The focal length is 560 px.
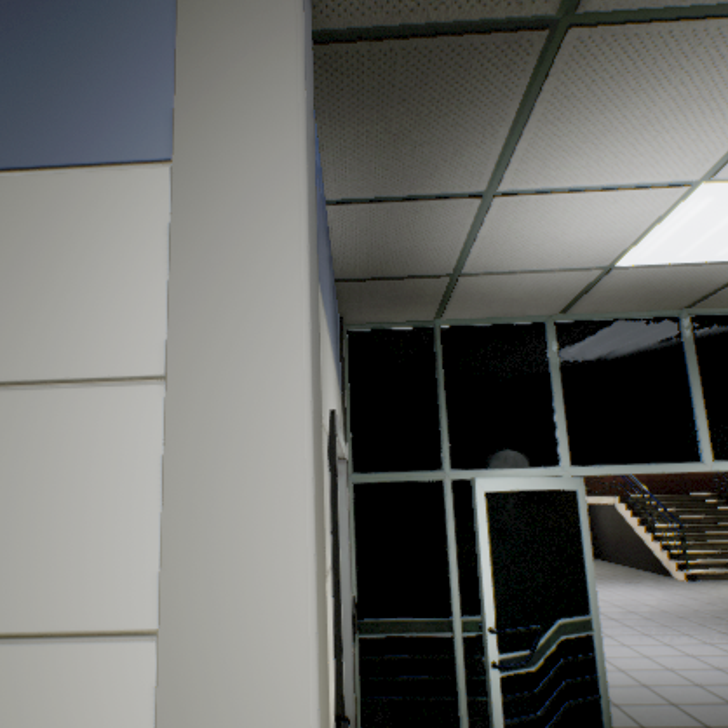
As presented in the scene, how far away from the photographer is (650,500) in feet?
48.4

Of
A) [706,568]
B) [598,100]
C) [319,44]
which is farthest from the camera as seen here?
[706,568]

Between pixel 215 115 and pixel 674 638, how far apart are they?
8.40 meters

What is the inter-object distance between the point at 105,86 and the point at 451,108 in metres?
1.32

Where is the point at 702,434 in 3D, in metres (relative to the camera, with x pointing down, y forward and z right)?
(0.56, 4.46, 2.61)

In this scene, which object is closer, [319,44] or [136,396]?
[136,396]

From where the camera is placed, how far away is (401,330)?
15.4 feet

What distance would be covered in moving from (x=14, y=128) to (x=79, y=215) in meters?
0.28

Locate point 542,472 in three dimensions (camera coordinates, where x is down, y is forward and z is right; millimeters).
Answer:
(856, 4377, 1370)

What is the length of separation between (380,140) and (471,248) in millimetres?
1224

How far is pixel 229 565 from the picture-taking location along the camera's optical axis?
103 cm

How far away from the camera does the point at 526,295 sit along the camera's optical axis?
13.8 ft

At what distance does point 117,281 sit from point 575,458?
4016mm

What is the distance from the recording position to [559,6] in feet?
5.87

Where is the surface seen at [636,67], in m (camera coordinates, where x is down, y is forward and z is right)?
(-1.02, 2.04, 0.93)

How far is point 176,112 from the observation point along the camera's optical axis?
1259 millimetres

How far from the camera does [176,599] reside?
1.01 m

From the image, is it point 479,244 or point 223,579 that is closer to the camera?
point 223,579

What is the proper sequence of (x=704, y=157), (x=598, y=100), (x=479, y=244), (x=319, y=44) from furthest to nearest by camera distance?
(x=479, y=244) → (x=704, y=157) → (x=598, y=100) → (x=319, y=44)

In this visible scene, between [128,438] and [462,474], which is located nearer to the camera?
[128,438]

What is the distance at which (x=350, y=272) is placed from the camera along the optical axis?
3631 millimetres

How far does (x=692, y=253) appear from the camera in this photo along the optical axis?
362 centimetres

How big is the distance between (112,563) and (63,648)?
18 cm
